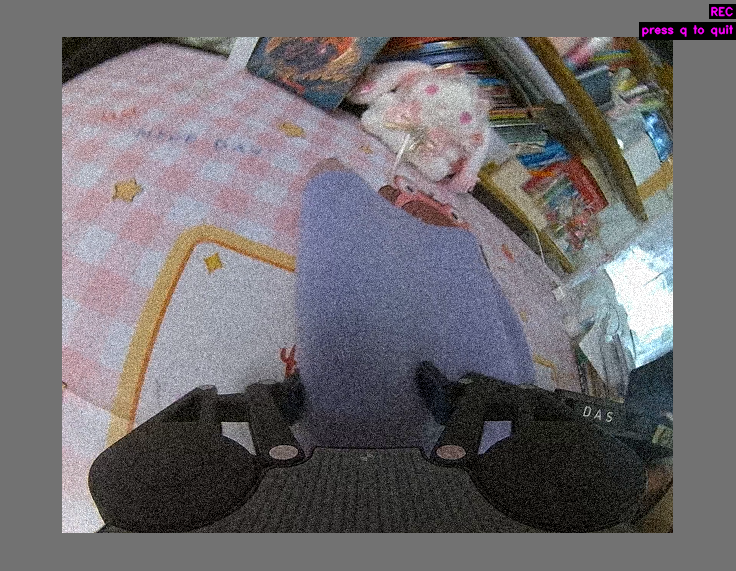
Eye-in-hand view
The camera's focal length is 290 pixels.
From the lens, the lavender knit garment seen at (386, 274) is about 156 mm away.
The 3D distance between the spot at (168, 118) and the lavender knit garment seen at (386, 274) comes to 265 mm.
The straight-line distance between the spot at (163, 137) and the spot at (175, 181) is 66 mm.
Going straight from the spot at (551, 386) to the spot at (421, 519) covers 411 mm.
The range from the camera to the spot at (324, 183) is 188 mm.
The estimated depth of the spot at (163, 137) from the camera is 174 mm.
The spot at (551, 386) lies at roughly 345 mm from the camera.
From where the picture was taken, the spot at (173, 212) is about 157 mm away.
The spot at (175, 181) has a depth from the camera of 167 mm.
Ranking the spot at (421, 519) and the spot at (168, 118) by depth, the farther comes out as the spot at (168, 118).
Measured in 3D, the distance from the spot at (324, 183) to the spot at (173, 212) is 111 mm.
